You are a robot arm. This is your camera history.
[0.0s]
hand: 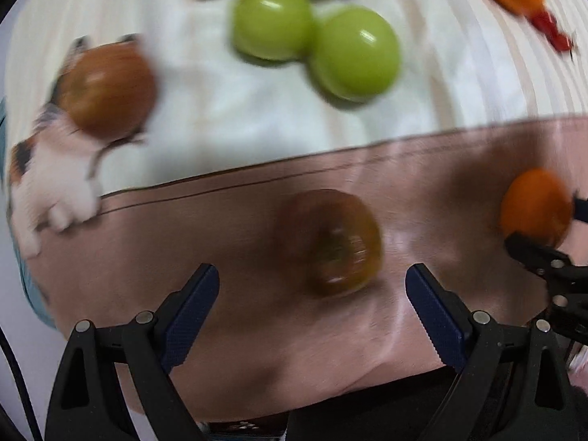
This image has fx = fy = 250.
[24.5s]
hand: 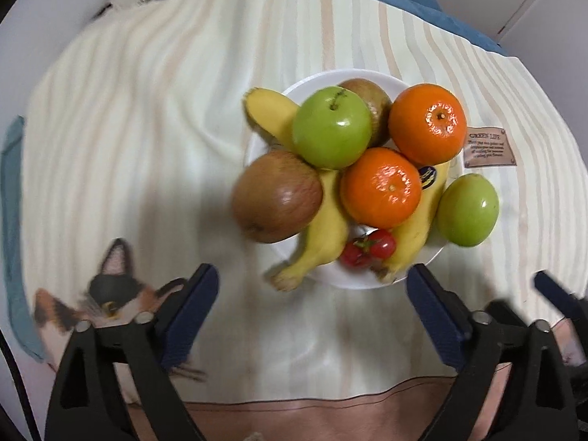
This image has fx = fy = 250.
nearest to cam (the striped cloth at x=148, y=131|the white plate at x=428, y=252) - The striped cloth.
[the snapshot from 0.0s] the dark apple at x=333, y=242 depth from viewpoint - 123 mm.
